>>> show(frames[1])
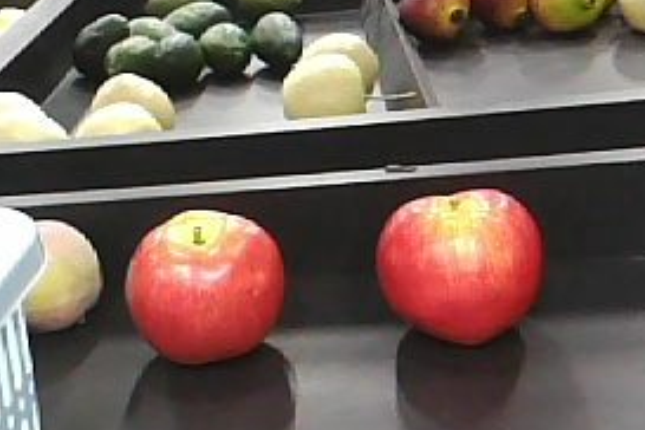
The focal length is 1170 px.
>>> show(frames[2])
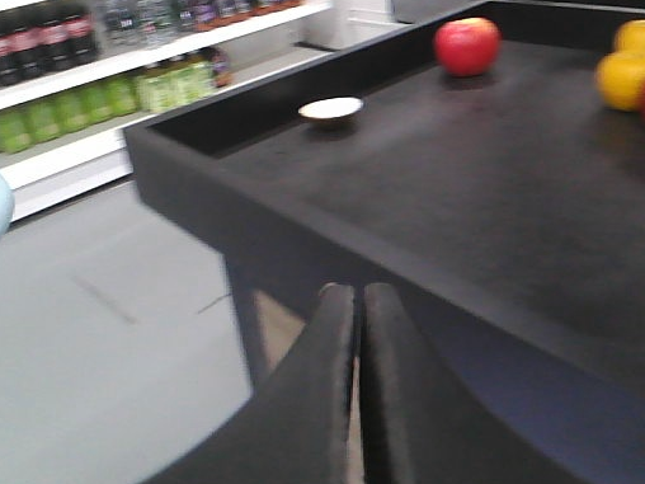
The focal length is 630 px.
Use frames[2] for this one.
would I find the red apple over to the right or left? Right.
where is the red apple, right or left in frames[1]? Left.
